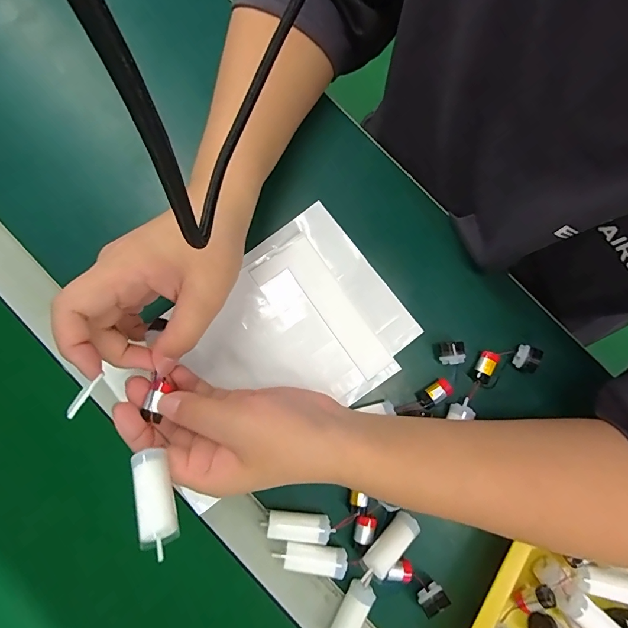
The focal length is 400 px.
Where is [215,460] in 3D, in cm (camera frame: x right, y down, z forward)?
(-6.2, 9.2, 25.3)

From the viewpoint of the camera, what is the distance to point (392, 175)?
0.375 metres

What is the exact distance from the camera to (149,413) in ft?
0.864

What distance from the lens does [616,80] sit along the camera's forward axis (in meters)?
0.196

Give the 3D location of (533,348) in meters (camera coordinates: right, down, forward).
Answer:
(0.188, 0.030, 0.343)

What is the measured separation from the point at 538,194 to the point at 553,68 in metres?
0.071

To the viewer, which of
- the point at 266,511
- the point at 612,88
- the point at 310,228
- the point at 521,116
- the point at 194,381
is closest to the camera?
the point at 612,88

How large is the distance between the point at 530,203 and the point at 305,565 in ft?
1.011

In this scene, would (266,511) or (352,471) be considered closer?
(352,471)

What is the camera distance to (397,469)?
0.254 m

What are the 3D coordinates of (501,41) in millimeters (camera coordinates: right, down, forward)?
(111, -161, 236)

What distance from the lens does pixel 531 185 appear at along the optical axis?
0.857 feet

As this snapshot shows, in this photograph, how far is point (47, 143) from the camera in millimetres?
374

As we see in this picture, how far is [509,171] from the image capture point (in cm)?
27.4

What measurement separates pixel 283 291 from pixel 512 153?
20.1 centimetres

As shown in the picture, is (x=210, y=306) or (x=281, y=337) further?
(x=281, y=337)

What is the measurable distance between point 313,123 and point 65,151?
233mm

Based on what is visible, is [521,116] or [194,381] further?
[194,381]

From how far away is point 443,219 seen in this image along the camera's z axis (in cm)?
36.6

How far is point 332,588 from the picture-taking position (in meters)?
0.325

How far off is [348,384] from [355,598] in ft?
0.539

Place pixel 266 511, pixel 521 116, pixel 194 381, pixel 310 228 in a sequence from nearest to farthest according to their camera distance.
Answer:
pixel 521 116 < pixel 194 381 < pixel 266 511 < pixel 310 228

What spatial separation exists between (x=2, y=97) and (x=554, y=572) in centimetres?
62.5
